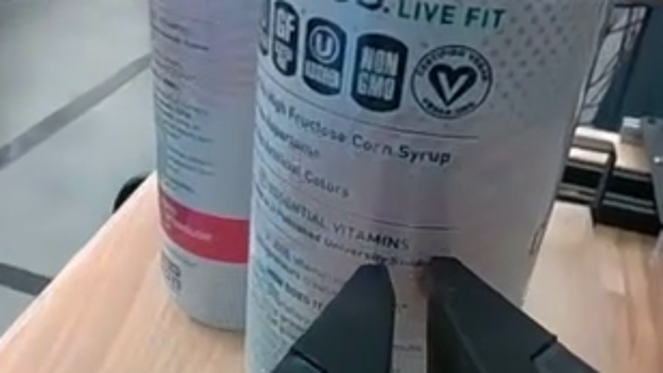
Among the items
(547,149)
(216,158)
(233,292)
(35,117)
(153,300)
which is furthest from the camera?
(35,117)

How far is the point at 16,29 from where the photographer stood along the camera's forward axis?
9.836 ft

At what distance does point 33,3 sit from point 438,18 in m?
3.60

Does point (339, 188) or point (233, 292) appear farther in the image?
point (233, 292)

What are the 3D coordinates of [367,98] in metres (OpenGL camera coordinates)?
(0.005, 0.013, -0.101)

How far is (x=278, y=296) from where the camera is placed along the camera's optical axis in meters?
0.13

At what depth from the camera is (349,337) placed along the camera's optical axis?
7.8cm

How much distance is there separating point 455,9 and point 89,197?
2.04 meters

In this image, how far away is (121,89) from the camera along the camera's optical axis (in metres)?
2.60

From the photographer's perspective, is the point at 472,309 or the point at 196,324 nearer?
the point at 472,309

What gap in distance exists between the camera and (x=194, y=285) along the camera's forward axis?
8.73 inches

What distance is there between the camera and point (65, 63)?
274.6cm

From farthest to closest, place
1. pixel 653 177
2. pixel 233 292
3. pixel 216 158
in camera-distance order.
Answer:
pixel 653 177, pixel 233 292, pixel 216 158

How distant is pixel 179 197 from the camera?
20.6 cm

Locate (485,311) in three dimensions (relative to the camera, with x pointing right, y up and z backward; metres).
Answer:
(0.019, -0.015, -0.084)

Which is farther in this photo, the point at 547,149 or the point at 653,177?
the point at 653,177

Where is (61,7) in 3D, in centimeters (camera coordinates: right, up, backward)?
(-127.7, 84.6, -326.8)

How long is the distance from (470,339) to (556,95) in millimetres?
44

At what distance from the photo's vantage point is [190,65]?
18.4 cm

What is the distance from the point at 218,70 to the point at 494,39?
104mm

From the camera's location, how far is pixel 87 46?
2.91 meters

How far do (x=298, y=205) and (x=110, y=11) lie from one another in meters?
3.42

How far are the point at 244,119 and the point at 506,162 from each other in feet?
0.33
